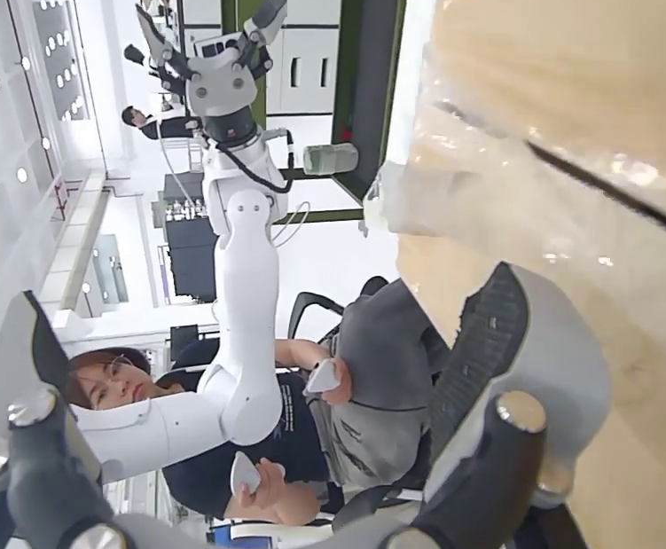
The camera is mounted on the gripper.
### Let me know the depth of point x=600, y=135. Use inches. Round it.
I'd estimate 5 inches.

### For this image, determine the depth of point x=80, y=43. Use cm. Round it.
Close to 533 centimeters.

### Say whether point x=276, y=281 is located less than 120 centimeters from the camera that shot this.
yes

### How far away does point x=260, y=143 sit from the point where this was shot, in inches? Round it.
Maybe 19 inches.

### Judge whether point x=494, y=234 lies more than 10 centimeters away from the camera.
yes

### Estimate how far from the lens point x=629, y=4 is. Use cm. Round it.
Looks like 12 centimeters.

